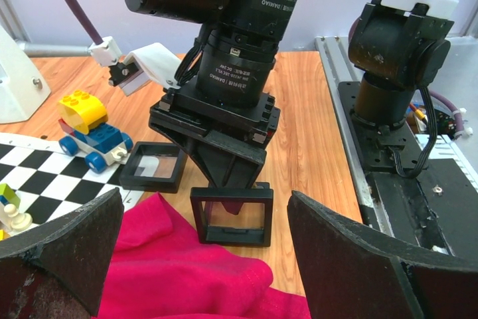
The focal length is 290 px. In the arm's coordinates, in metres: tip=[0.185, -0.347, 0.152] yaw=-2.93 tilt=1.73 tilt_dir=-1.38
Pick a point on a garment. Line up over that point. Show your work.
Garment: at (178, 278)
Spot straight below the gripper: (223, 281)
Offset right in the image ≈ -0.035 m
Offset up in the image ≈ 0.008 m
Image right, in the arm's axes = (cos(yaw), sin(yaw)) = (cos(-2.93), sin(-2.93)) = (-0.978, -0.210)
Image up, in the arm's axes = (-sin(yaw), cos(yaw)) = (0.210, -0.978)
Move = offset right × image right + offset up × image up = -0.035 × (-0.978, -0.210) + 0.008 × (0.210, -0.978) = (0.036, 0.000) m
Goal = tip + move = (0.185, -0.347) + (0.036, 0.000) = (0.221, -0.347) m
Distance to move = √(0.036² + 0.000²) = 0.036 m
Lined up already (within 0.02 m)? 0.036 ≥ 0.02, so no
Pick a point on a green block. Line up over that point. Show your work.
Green block: at (0, 189)
Spot straight below the gripper: (223, 281)
Offset right in the image ≈ -0.251 m
Offset up in the image ≈ 0.122 m
Image right, in the arm's axes = (cos(yaw), sin(yaw)) = (cos(-2.93), sin(-2.93)) = (-0.978, -0.210)
Image up, in the arm's axes = (-sin(yaw), cos(yaw)) = (0.210, -0.978)
Move = offset right × image right + offset up × image up = -0.251 × (-0.978, -0.210) + 0.122 × (0.210, -0.978) = (0.271, -0.067) m
Goal = tip + move = (0.185, -0.347) + (0.271, -0.067) = (0.456, -0.414) m
Distance to move = √(0.271² + (-0.067)²) = 0.279 m
Lined up already (within 0.02 m)? 0.279 ≥ 0.02, so no
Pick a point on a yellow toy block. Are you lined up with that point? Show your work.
Yellow toy block: at (82, 111)
Spot straight below the gripper: (223, 281)
Offset right in the image ≈ -0.154 m
Offset up in the image ≈ 0.192 m
Image right, in the arm's axes = (cos(yaw), sin(yaw)) = (cos(-2.93), sin(-2.93)) = (-0.978, -0.210)
Image up, in the arm's axes = (-sin(yaw), cos(yaw)) = (0.210, -0.978)
Move = offset right × image right + offset up × image up = -0.154 × (-0.978, -0.210) + 0.192 × (0.210, -0.978) = (0.191, -0.155) m
Goal = tip + move = (0.185, -0.347) + (0.191, -0.155) = (0.376, -0.502) m
Distance to move = √(0.191² + (-0.155)²) = 0.246 m
Lined up (within 0.02 m)? 0.246 ≥ 0.02, so no
